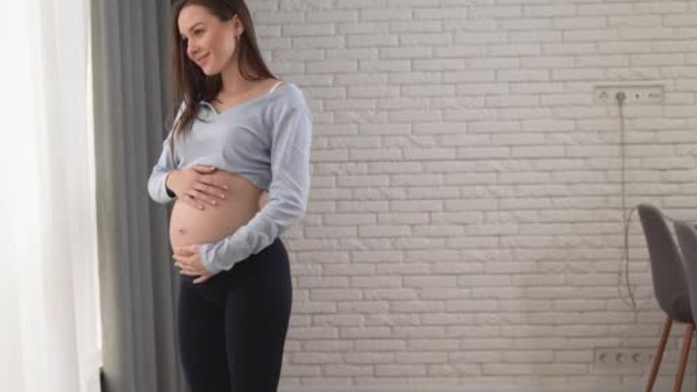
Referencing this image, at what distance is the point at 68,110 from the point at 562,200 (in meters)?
2.17

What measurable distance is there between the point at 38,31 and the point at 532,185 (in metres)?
2.23

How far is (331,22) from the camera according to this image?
148 inches

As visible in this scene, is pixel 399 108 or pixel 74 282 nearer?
pixel 74 282

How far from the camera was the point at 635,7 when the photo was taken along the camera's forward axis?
365 centimetres

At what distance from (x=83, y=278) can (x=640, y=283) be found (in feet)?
7.80

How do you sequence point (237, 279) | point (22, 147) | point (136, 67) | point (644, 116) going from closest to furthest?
point (237, 279), point (22, 147), point (136, 67), point (644, 116)

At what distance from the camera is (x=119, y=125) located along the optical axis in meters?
2.70

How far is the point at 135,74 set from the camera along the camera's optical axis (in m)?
2.88

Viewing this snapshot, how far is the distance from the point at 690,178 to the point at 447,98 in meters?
1.13

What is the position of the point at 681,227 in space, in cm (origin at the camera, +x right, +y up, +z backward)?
(111, -11, -277)

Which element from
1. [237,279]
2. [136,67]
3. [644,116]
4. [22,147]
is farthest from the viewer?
[644,116]

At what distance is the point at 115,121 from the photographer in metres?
2.69

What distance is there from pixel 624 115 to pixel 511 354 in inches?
46.5

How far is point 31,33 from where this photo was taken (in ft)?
7.43

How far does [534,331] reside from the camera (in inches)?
148

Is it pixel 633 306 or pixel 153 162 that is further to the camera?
pixel 633 306

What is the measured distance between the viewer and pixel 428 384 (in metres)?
3.80

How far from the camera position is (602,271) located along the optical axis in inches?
147

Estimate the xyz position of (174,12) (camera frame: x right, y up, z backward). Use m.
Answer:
(-0.39, 0.41, -1.90)

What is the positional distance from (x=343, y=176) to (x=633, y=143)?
4.24 ft

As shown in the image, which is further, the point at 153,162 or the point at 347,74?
the point at 347,74

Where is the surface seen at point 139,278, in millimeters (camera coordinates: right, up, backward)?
(-704, -277, -2854)
